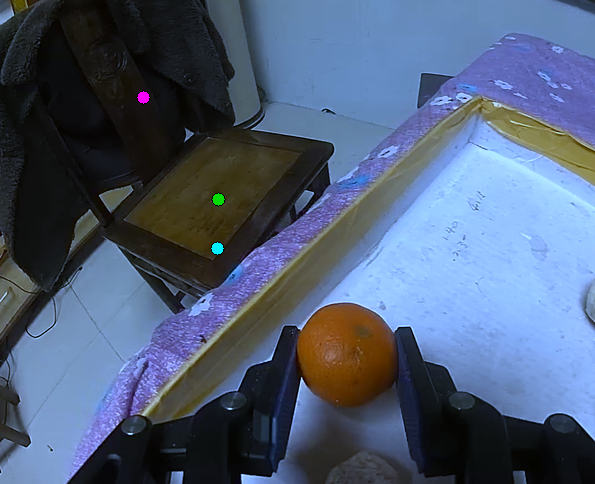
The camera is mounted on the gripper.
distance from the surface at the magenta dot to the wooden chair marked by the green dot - 292 mm
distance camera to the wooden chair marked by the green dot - 680 mm
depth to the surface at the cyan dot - 596 mm
